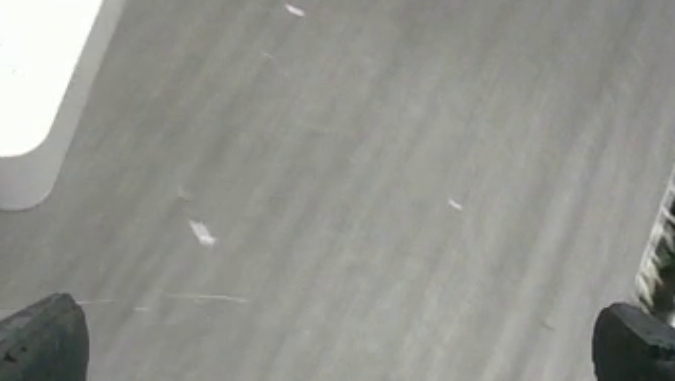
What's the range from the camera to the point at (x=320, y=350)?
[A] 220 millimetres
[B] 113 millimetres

A

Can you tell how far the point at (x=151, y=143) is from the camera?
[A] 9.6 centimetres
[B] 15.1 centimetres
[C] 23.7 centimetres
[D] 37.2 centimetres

C

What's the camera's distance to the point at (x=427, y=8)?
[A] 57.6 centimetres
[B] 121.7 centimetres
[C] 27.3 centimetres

C

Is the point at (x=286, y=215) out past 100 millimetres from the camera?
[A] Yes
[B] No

A

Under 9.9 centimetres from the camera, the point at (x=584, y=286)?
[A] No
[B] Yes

A

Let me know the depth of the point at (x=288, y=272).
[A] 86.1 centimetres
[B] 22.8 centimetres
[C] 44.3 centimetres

B

